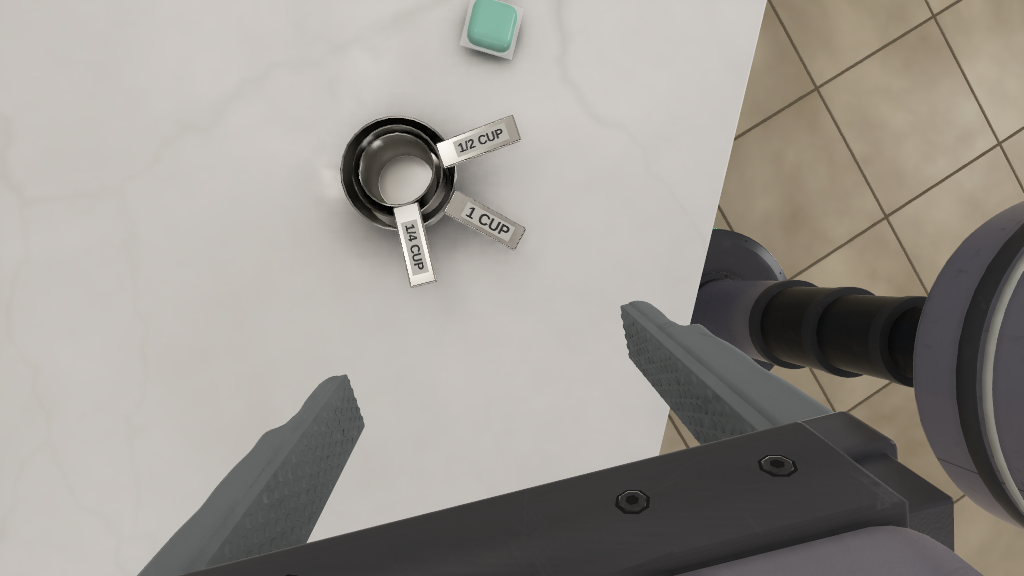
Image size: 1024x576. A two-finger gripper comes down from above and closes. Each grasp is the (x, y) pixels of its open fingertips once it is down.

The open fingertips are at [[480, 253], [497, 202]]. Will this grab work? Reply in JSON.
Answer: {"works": true}

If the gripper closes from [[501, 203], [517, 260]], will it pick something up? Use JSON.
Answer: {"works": true}

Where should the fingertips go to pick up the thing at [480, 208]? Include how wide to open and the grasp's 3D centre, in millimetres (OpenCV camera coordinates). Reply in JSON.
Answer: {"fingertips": [[470, 248], [489, 197]], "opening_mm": 44, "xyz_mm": [-26, -53, 369]}

